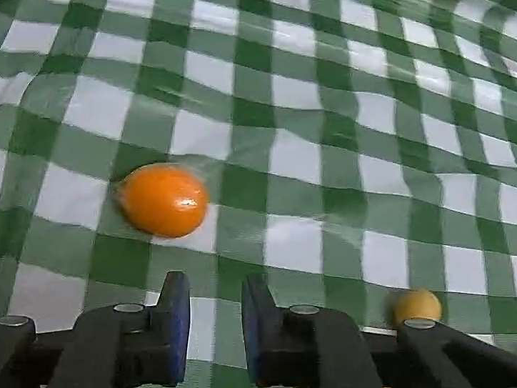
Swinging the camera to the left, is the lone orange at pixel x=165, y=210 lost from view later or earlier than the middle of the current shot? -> later
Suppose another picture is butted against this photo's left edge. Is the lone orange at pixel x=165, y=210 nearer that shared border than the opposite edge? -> yes
